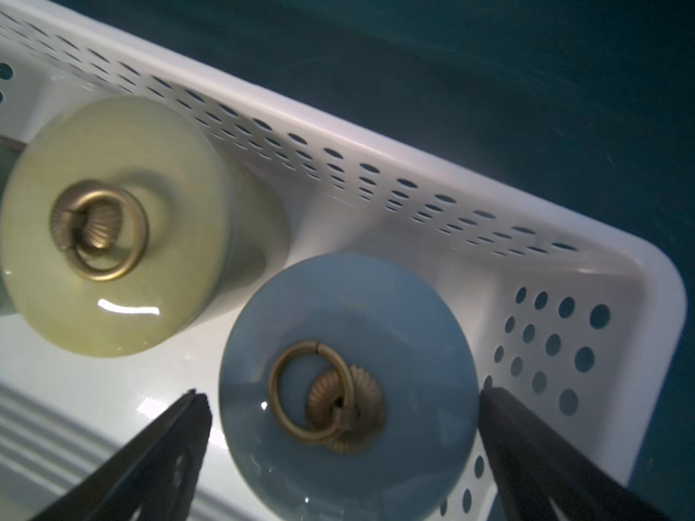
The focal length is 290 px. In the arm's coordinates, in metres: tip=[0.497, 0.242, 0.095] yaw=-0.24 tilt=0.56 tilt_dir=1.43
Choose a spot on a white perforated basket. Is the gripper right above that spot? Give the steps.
White perforated basket: at (586, 382)
Going straight down, the gripper lands at: (339, 416)
Offset right in the picture ≈ 0.083 m
Offset up in the picture ≈ 0.009 m
Picture right, in the arm's axes = (cos(yaw), sin(yaw)) = (cos(-0.24), sin(-0.24)) = (0.971, -0.238)
Picture up, in the arm's axes = (-sin(yaw), cos(yaw)) = (0.238, 0.971)
Move = offset right × picture right + offset up × picture up = 0.083 × (0.971, -0.238) + 0.009 × (0.238, 0.971) = (0.083, -0.011) m
New position = tip + move = (0.497, 0.242) + (0.083, -0.011) = (0.580, 0.231) m
Distance to move = √(0.083² + (-0.011)²) = 0.084 m
Lined up (within 0.02 m)? 0.084 ≥ 0.02, so no
